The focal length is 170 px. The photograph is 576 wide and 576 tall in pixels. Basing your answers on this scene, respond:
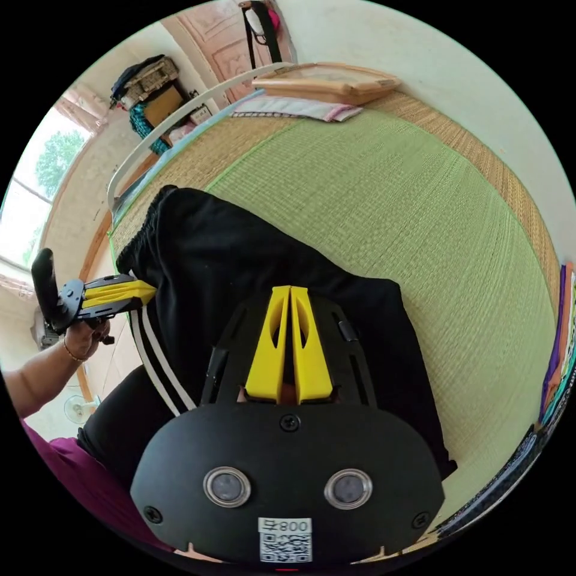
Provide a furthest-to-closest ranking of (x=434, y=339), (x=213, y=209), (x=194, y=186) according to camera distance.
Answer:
(x=194, y=186), (x=213, y=209), (x=434, y=339)

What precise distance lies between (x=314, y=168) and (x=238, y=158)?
0.19 meters

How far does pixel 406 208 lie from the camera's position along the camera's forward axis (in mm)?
222

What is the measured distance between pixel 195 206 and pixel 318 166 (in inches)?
9.25

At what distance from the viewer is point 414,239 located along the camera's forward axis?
21.3cm

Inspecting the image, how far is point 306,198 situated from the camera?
0.26 meters

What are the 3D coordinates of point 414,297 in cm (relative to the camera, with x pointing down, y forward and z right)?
(0.9, 20.1, 17.6)

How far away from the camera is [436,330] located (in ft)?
0.61

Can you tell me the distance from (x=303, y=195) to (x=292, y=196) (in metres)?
0.02

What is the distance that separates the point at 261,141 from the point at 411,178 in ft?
1.12

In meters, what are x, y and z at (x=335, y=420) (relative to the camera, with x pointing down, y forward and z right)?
(0.042, 0.044, 0.014)

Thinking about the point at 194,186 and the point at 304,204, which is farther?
the point at 194,186

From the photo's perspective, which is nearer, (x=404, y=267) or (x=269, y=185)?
(x=404, y=267)

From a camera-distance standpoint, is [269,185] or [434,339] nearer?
[434,339]

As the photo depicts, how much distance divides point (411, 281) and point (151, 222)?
1.571 feet

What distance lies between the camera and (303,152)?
0.906ft

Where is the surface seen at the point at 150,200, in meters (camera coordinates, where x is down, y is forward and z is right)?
(-0.267, 0.348, -0.415)

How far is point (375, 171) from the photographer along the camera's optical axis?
0.791 feet

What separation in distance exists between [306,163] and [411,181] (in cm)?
20.5

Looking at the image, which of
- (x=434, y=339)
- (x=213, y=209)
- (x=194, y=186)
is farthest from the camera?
(x=194, y=186)

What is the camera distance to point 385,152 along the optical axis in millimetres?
244

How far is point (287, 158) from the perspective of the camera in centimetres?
28.0

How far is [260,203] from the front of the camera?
269 millimetres
